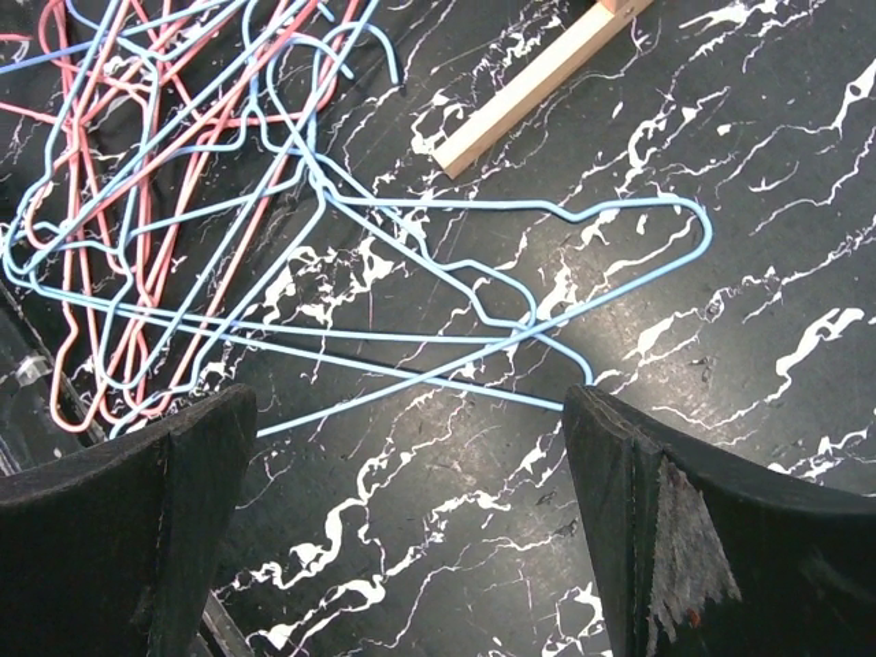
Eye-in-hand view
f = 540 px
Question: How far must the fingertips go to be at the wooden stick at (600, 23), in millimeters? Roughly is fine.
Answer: 255 millimetres

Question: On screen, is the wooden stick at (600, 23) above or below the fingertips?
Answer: above

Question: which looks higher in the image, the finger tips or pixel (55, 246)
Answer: pixel (55, 246)

